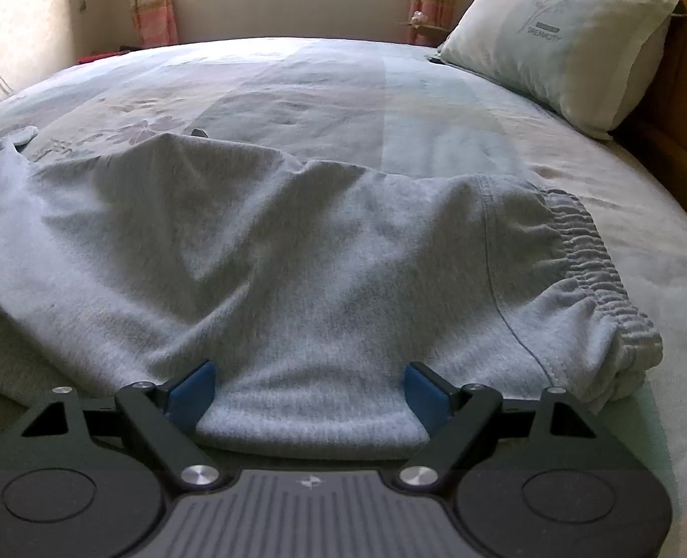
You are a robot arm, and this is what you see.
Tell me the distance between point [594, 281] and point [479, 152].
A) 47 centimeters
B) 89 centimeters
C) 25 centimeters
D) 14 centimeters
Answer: C) 25 centimeters
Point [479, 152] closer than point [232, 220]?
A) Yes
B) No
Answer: B) No
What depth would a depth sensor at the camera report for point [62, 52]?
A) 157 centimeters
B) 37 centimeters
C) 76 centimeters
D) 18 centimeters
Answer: A) 157 centimeters
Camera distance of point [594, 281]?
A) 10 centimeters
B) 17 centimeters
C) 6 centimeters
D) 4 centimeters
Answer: B) 17 centimeters
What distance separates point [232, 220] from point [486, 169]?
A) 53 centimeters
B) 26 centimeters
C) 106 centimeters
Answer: B) 26 centimeters
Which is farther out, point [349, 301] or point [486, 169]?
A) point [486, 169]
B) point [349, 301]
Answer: A) point [486, 169]
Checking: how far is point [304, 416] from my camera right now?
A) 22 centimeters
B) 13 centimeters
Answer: B) 13 centimeters
